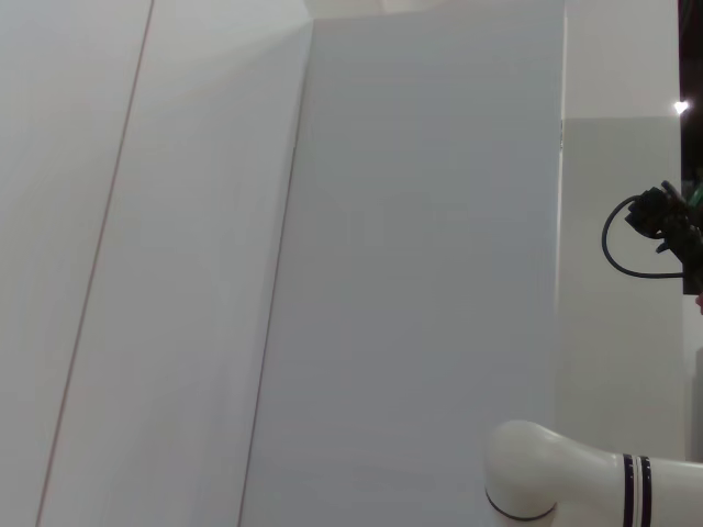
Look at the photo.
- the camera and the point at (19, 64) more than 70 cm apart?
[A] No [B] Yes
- [A]
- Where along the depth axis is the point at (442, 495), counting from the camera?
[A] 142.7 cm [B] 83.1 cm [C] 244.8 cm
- [B]
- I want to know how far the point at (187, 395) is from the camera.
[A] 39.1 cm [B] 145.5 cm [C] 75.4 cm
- [C]
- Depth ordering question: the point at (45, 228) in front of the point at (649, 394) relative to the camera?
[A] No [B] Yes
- [B]
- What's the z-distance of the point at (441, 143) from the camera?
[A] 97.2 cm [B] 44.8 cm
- [A]
